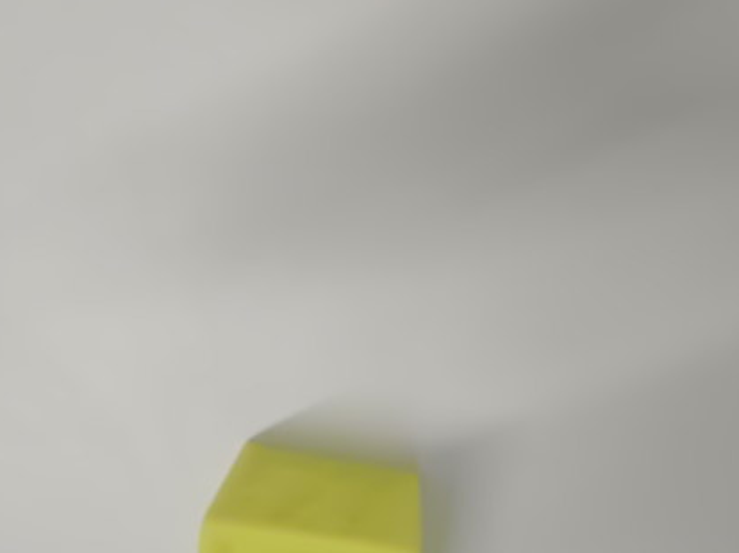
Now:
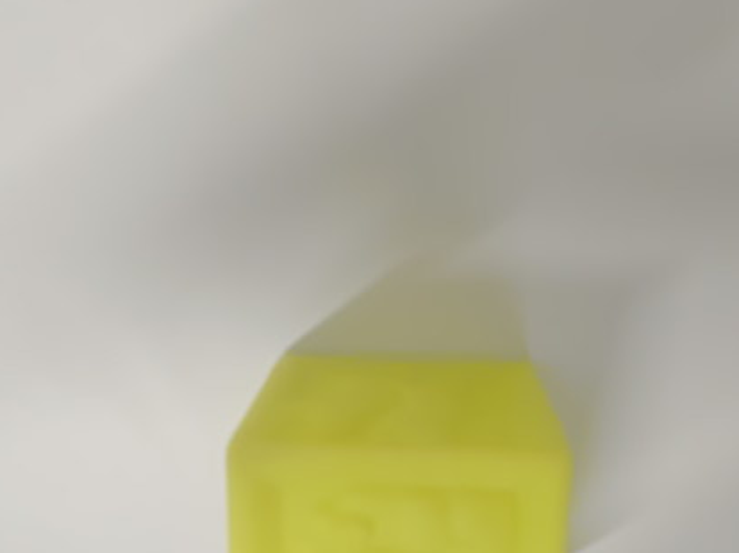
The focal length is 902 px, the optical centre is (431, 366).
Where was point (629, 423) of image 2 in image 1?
[482, 524]
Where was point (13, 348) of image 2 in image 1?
[55, 410]
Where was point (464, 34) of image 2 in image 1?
[403, 252]
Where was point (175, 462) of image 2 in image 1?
[157, 506]
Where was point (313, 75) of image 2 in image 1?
[297, 262]
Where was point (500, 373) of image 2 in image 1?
[395, 480]
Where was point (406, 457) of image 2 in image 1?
[316, 538]
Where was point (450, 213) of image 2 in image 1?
[378, 364]
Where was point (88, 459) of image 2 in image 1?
[95, 495]
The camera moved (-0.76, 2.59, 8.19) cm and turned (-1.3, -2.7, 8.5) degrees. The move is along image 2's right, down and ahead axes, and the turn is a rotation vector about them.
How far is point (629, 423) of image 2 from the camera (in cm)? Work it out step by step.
In image 1: (482, 524)
Lens distortion: small
Without the rotation = (482, 524) rotated by (1.3, 2.7, -8.5) degrees = (546, 491)
Disparity in x = 546 − 629 = -83 px
Pixels from centre = 546 − 431 = 115 px
Depth = (focal length × move right − pixels from centre × move ahead) / disparity = (902 × (-0.76) − 115 × 8.19) / (-83) = (-685.52 − 941.85) / (-83) = -1627.37 / (-83) = 19.6 cm
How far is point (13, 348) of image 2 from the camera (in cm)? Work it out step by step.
In image 1: (55, 410)
Lens distortion: small
Without the rotation = (55, 410) rotated by (1.3, 2.7, -8.5) degrees = (113, 440)
Disparity in x = 113 − 13 = 100 px
Pixels from centre = 113 − 431 = -318 px
Depth = (focal length × move right − pixels from centre × move ahead) / disparity = (902 × (-0.76) − (-318) × 8.19) / 100 = (-685.52 − (-2604.42)) / 100 = 1918.9 / 100 = 19.2 cm
